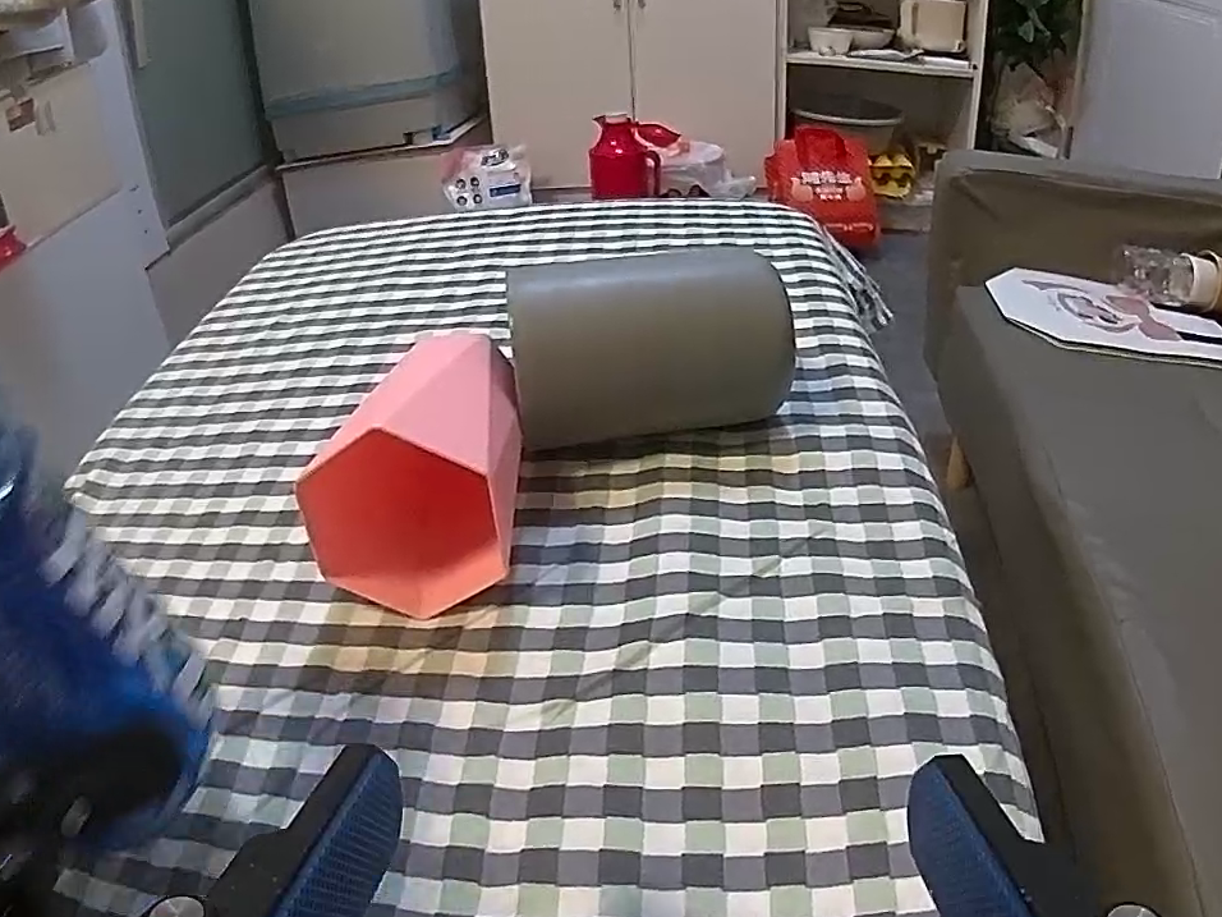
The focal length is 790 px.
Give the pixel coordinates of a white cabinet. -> (634, 35)
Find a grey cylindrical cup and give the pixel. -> (653, 348)
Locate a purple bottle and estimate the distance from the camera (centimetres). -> no purple bottle in view
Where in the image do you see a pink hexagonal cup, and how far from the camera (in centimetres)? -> (423, 489), 22.3 centimeters
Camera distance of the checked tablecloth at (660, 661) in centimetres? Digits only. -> 22.8
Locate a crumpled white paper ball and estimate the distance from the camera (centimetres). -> no crumpled white paper ball visible
